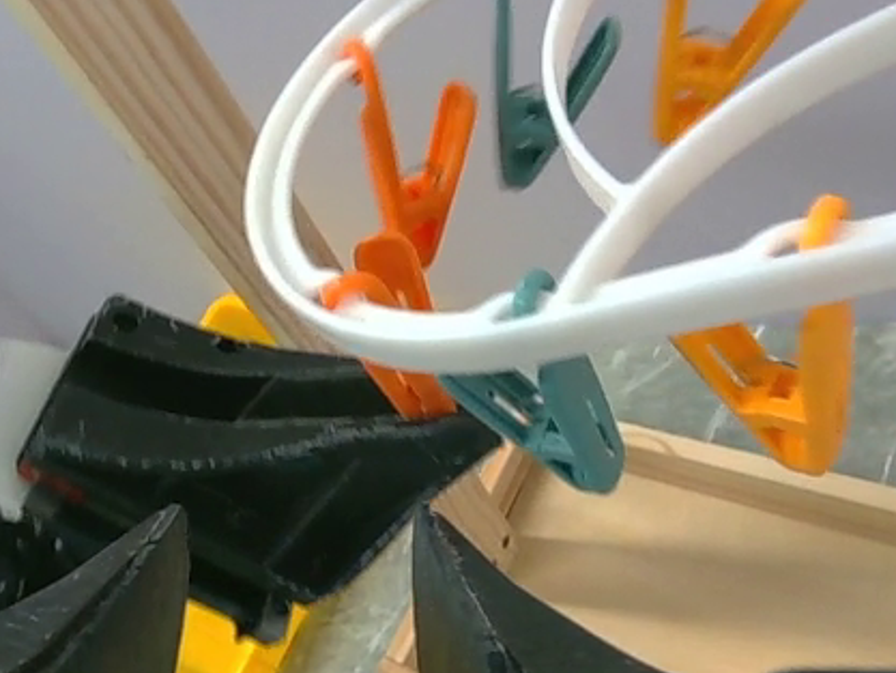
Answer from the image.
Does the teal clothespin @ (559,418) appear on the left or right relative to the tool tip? Right, I think.
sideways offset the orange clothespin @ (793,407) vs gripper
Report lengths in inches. Looks like 3.7 in to the right.
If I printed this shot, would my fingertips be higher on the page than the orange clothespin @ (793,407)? No.
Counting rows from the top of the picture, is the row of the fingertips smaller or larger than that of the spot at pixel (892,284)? The row number is larger for the fingertips.
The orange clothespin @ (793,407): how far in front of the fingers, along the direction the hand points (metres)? Looks like 0.024 m.
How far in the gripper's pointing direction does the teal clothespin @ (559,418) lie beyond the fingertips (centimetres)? The teal clothespin @ (559,418) is 3.3 cm ahead.
